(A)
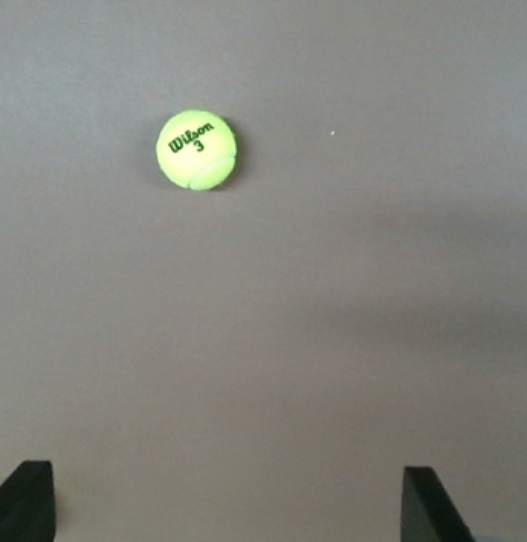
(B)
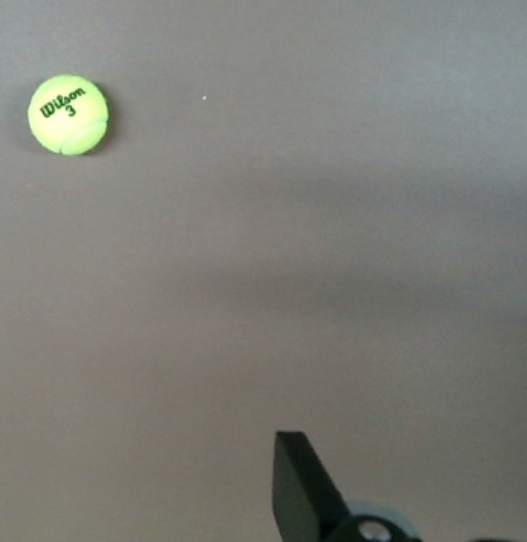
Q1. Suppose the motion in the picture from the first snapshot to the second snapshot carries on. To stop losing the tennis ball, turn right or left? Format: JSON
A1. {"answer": "left"}

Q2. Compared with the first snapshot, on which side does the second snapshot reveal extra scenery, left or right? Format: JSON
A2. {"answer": "right"}

